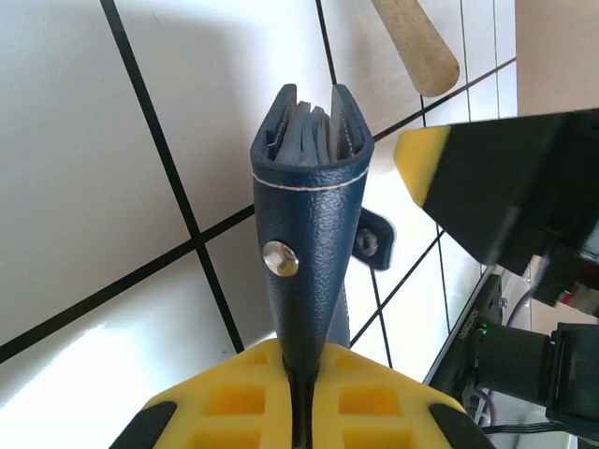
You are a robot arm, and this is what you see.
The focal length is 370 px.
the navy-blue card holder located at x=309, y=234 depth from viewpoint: 0.057m
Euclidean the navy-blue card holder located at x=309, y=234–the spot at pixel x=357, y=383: 0.033m
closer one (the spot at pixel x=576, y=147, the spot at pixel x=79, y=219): the spot at pixel x=79, y=219
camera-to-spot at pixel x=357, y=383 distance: 0.070m
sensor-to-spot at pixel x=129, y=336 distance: 0.113m
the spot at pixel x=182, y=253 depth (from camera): 0.125m
